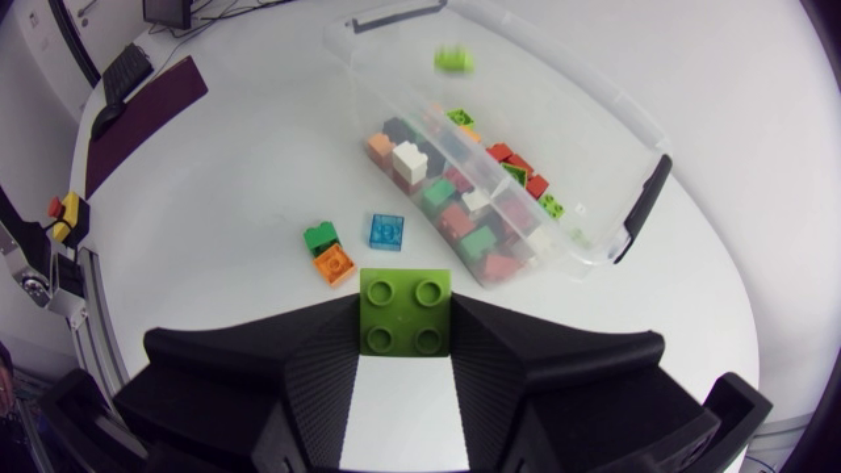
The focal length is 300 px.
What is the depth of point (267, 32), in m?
0.528
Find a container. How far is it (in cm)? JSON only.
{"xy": [544, 107], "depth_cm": 27.6}
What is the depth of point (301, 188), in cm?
34.3
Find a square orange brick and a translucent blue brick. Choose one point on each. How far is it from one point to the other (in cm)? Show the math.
Square orange brick: at (334, 264), depth ≈ 29.2 cm
Translucent blue brick: at (386, 225), depth ≈ 30.4 cm
Offset in the image plane ≈ 6.6 cm
Depth offset = 30.4 - 29.2 = 1.2 cm
Total distance = sqrt(offset in the image plane^2 + depth offset^2) = sqrt(6.6^2 + 1.2^2) = 6.7 cm
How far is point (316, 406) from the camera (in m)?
0.054
